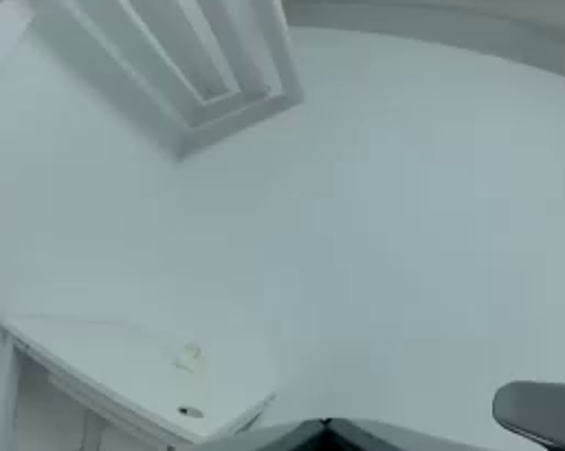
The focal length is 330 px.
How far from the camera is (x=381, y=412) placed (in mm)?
1043

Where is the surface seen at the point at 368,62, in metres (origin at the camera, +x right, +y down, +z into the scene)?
(0.412, -0.836, 1.582)

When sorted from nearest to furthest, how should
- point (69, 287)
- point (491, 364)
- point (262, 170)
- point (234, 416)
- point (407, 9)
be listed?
point (234, 416), point (491, 364), point (69, 287), point (262, 170), point (407, 9)

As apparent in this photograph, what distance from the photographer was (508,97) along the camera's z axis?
1.329 m

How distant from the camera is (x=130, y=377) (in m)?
0.820

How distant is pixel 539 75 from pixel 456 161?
0.748 m

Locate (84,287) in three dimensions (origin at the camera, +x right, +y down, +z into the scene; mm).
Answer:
(-785, 225, 1228)

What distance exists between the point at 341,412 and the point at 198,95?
1.634 meters

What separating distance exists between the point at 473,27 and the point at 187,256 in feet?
6.614

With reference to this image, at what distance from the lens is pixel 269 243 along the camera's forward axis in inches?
54.40

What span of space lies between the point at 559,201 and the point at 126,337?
72.15 inches

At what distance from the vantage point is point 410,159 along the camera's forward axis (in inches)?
52.98

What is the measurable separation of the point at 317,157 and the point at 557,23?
1827 mm

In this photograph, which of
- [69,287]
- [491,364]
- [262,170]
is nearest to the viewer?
[491,364]

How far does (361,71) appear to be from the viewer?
1.570 metres

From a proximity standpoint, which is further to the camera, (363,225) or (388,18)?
(388,18)

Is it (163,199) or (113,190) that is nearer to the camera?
(113,190)

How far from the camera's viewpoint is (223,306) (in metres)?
1.341

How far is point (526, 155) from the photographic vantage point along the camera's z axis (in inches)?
47.88

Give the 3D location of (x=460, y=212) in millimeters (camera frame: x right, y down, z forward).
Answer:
(708, -66, 1213)

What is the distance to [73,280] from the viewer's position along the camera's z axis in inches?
46.24

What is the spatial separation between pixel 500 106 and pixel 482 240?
0.690 metres

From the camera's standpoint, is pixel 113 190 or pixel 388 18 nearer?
pixel 113 190
